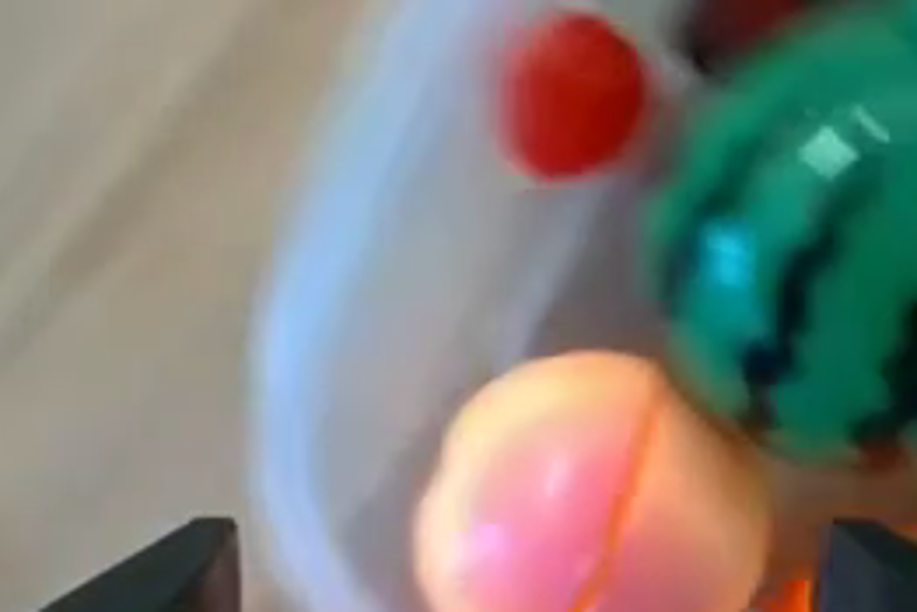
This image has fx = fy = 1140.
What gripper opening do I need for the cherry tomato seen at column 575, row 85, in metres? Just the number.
0.022
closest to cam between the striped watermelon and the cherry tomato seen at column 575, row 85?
striped watermelon
